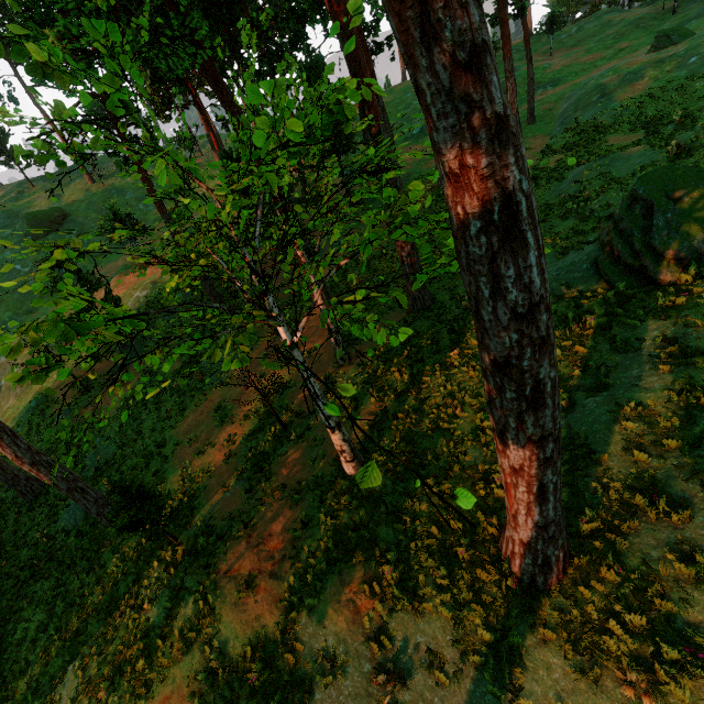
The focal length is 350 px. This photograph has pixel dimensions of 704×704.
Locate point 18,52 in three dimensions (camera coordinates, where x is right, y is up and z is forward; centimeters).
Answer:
(-463, 416, 488)

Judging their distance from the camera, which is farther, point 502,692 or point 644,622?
point 502,692

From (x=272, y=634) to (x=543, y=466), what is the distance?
8.06 metres

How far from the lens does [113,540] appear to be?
604 inches

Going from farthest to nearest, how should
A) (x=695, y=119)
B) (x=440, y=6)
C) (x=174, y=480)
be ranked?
(x=695, y=119)
(x=174, y=480)
(x=440, y=6)

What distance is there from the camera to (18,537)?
67.2ft

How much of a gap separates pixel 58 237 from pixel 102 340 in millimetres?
63184

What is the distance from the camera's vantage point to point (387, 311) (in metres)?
19.4

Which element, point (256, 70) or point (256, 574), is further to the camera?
point (256, 70)

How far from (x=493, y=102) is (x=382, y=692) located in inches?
402

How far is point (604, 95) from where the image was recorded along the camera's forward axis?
28484 millimetres

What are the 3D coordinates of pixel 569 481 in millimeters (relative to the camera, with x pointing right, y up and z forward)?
(4877, -2902, 7902)

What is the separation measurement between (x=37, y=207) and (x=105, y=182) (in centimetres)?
1137

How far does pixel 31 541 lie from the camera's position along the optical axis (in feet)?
64.1

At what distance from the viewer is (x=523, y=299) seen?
11.3 ft

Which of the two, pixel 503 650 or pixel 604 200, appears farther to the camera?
pixel 604 200

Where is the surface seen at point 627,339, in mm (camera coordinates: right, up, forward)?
(7510, 345, 9594)

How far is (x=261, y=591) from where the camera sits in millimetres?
9570

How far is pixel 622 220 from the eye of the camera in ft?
36.9

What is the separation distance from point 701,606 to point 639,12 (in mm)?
66828

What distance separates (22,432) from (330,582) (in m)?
31.8

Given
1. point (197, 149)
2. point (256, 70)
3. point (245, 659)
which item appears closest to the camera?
point (245, 659)

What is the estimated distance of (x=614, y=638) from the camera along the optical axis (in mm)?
5809
